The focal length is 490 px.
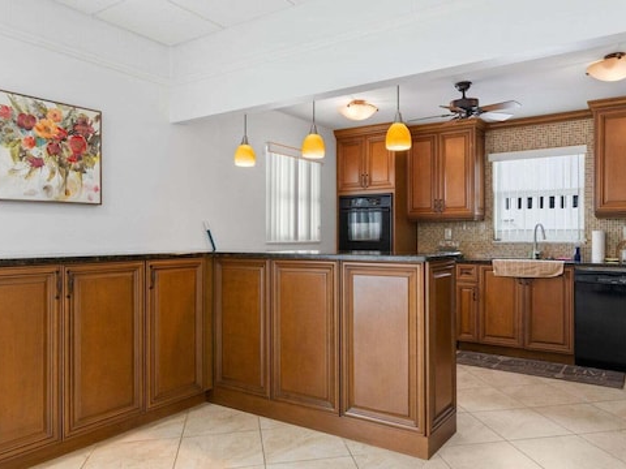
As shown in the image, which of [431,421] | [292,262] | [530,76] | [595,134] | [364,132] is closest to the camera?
[431,421]

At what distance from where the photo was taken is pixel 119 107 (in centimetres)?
350

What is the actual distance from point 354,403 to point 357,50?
6.88 ft

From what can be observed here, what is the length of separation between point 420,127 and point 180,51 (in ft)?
9.75

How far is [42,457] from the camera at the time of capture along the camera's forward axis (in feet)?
8.86

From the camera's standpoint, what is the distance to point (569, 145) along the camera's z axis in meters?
5.12

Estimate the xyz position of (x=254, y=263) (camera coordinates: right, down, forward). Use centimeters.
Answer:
(-40, 20, 341)

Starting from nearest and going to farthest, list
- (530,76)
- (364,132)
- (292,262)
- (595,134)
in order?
(292,262) < (530,76) < (595,134) < (364,132)

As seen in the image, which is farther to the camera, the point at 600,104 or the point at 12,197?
the point at 600,104

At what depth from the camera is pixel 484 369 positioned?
14.7 feet

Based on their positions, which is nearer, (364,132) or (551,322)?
(551,322)

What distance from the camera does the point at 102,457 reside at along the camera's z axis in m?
2.76

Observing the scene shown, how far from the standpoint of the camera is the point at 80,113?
324 cm

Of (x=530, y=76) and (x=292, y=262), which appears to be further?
(x=530, y=76)

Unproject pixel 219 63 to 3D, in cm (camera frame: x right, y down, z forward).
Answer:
(-66, -122, 355)

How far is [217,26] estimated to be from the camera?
3.45 m

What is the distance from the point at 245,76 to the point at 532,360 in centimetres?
376

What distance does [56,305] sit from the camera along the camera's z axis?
108 inches

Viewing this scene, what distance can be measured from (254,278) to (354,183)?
2.92 metres

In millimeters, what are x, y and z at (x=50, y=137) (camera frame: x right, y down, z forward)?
(-1600, -593, 3083)

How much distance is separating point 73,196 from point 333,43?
189 cm

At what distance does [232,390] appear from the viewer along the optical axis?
3.51m

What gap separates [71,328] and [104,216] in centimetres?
88
